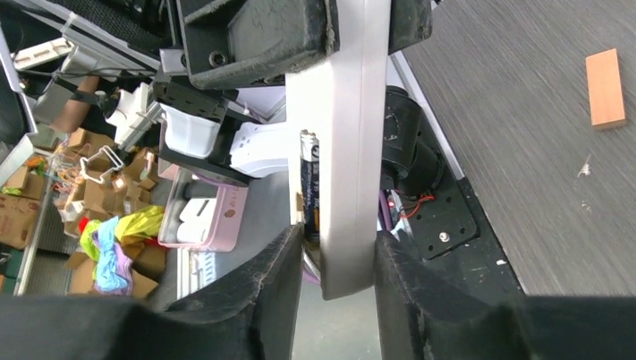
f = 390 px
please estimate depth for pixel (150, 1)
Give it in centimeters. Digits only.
22.3
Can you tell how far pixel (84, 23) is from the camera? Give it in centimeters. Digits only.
54.3
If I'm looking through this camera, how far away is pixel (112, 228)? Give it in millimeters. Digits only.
2497
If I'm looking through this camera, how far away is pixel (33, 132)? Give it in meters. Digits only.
0.485
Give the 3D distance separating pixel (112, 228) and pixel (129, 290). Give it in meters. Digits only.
0.403
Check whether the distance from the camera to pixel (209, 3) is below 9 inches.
yes
